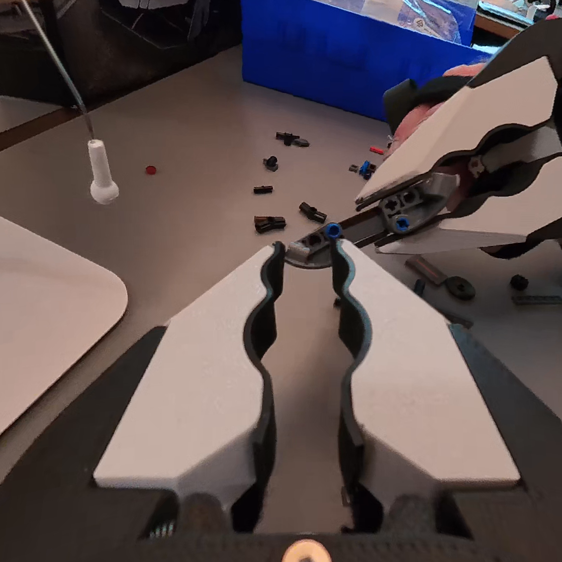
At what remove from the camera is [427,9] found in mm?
440

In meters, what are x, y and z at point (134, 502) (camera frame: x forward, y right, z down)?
(0.061, -0.021, 0.033)

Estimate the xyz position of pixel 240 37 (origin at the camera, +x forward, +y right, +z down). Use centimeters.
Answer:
(57.1, -5.1, -33.7)

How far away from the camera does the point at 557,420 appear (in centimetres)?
6.8

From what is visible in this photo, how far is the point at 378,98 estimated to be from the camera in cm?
46.9

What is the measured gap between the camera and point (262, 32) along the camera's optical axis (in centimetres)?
44.8

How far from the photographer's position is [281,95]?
49.3 cm

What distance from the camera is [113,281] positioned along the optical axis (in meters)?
0.259

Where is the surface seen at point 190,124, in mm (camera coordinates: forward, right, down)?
(409, -85, -154)

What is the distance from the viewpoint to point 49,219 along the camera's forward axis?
0.291m

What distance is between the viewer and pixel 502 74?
0.161 metres

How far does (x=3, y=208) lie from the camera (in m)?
0.291
